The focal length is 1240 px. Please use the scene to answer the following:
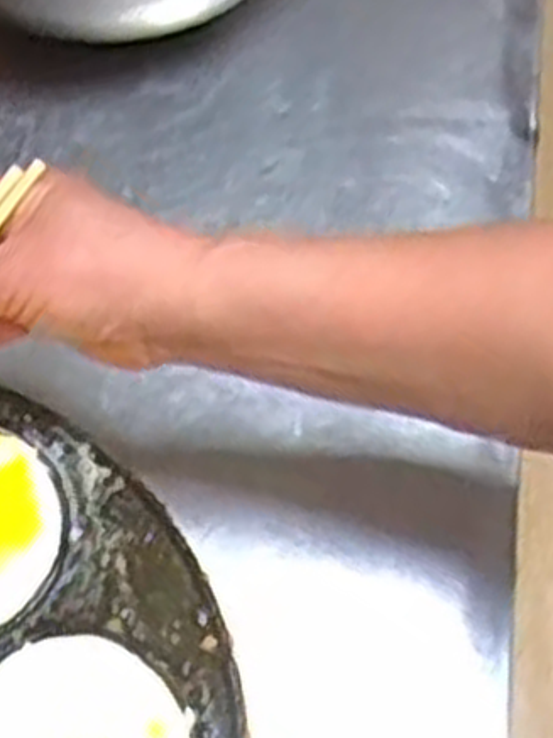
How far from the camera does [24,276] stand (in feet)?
1.509

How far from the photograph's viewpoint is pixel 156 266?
456 millimetres

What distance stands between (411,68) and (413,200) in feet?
0.299

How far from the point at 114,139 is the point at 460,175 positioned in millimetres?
206

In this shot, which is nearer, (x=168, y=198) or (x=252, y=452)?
(x=252, y=452)

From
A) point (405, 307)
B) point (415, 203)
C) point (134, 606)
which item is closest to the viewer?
point (405, 307)

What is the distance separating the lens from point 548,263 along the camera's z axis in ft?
1.420

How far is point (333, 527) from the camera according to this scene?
633 mm

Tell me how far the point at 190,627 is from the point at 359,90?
0.372m

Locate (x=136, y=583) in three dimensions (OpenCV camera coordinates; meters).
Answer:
(-0.055, 0.082, 0.493)

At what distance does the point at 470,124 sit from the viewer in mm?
735

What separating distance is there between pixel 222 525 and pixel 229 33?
0.317m

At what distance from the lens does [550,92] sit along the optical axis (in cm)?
178.4

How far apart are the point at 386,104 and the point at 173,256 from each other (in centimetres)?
31.4

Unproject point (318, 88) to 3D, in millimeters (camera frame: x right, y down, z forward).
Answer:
(26, -168, 732)

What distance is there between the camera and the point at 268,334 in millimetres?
455

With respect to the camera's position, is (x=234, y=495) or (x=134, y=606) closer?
(x=134, y=606)

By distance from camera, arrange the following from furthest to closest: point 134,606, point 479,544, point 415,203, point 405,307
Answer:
point 415,203 > point 479,544 > point 134,606 > point 405,307

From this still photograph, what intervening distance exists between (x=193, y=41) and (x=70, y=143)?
0.106m

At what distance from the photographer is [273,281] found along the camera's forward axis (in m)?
0.447

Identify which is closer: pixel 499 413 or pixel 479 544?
pixel 499 413

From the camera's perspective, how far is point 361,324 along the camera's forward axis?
1.462 feet

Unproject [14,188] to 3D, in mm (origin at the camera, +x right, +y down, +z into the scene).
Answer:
(-101, -69, 471)
